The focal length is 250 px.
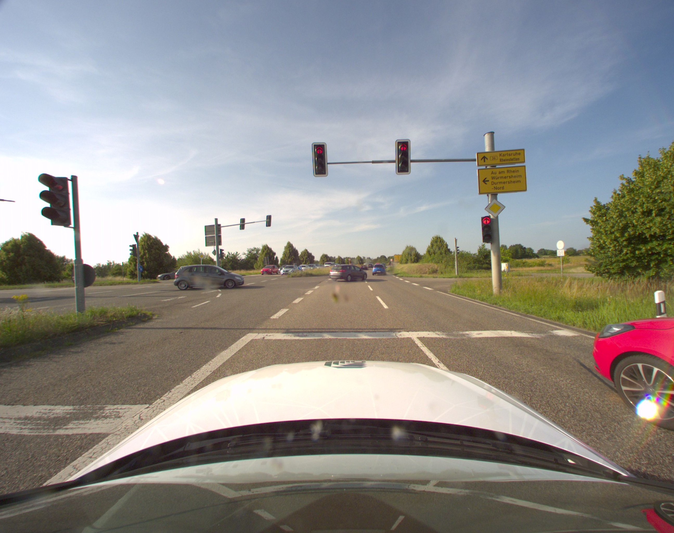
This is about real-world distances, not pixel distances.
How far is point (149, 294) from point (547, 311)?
703 inches

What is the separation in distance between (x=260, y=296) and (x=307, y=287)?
17.2 feet

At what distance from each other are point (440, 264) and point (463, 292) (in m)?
21.8

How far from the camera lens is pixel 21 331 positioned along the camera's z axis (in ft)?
15.5

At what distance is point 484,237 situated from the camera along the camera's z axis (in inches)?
432

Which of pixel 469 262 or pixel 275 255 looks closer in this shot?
pixel 469 262

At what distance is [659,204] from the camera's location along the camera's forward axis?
11.4 meters

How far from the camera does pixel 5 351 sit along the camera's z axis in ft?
14.0

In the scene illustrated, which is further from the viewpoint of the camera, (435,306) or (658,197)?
(658,197)

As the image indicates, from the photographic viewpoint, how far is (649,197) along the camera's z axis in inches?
473

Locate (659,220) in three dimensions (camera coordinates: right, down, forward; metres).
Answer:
(14.51, -2.02, 11.50)

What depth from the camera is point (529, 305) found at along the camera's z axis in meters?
8.27

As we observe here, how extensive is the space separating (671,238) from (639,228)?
1186mm

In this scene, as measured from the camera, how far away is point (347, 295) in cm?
1247

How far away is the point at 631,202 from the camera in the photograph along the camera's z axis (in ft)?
40.2

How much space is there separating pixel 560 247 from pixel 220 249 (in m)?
33.5

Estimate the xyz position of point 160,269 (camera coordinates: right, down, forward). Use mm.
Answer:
(-29562, 708, 41216)

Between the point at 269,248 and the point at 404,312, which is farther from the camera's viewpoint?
the point at 269,248

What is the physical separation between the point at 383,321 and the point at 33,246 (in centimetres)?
5469

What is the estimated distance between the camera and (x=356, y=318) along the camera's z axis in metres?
7.16

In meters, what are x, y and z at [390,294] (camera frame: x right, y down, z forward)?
(2.46, 1.47, 12.77)

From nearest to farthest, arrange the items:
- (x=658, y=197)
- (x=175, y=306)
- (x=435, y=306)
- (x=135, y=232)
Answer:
(x=435, y=306)
(x=175, y=306)
(x=658, y=197)
(x=135, y=232)

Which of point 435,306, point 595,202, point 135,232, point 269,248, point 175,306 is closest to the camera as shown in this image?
point 435,306
